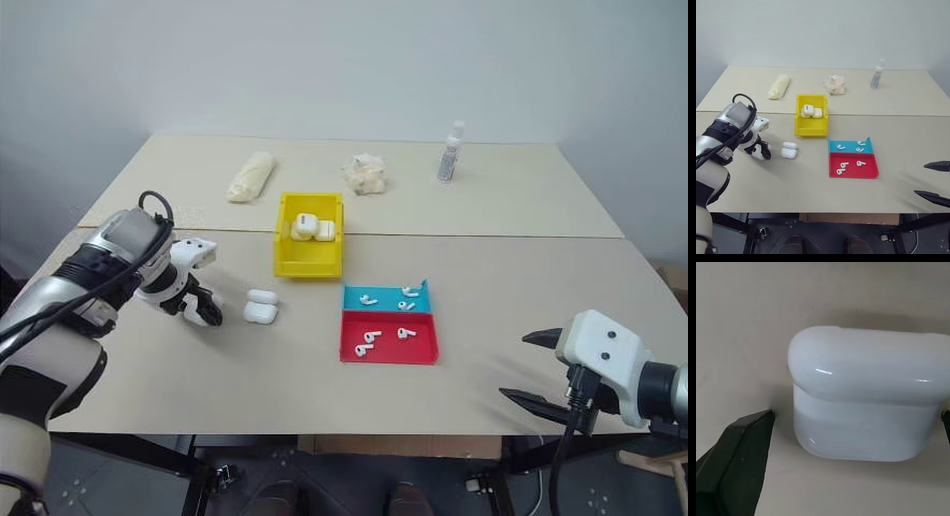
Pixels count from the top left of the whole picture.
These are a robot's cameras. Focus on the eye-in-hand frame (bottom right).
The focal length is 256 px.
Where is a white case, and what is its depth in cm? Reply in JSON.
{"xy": [876, 402], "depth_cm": 7.4}
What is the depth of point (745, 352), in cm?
8.8
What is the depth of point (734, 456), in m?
0.066
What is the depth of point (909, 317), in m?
0.081
